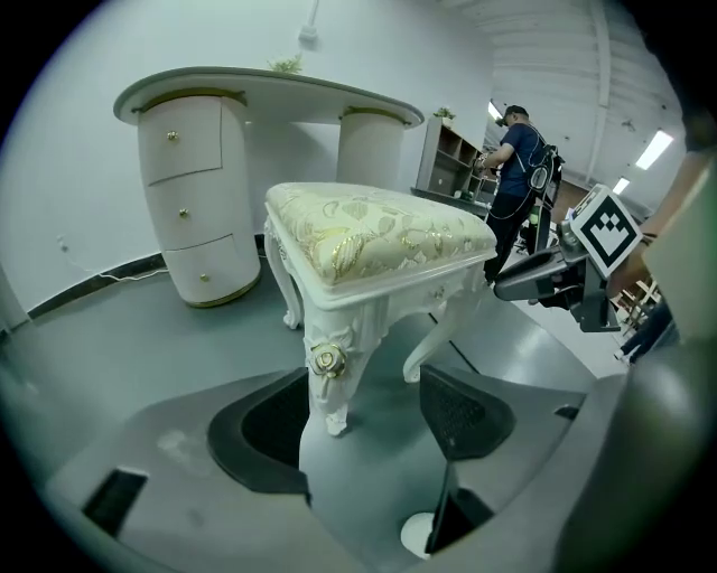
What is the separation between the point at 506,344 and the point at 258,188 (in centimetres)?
141.7

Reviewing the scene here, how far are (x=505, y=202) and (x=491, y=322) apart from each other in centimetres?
91.4

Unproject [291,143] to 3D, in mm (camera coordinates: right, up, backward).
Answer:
(-371, 765, -708)

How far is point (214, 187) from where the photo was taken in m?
0.356

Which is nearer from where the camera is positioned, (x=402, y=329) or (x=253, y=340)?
(x=253, y=340)

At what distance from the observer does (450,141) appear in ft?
3.472

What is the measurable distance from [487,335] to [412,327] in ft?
1.103

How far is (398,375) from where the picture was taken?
44.4 centimetres

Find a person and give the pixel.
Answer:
[519, 169]

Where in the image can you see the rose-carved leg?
(328, 375)

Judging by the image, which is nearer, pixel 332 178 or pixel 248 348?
pixel 248 348

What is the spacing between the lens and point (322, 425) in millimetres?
324

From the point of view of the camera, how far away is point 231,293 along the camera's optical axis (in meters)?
0.544

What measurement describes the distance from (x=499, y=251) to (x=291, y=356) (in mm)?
1534

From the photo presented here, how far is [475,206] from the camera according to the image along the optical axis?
1111 millimetres

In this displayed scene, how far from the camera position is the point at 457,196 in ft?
4.240

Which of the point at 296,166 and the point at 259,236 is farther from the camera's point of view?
the point at 259,236

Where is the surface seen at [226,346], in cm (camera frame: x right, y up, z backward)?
(-41.3, -18.4, -42.4)

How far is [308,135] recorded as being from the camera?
0.720m
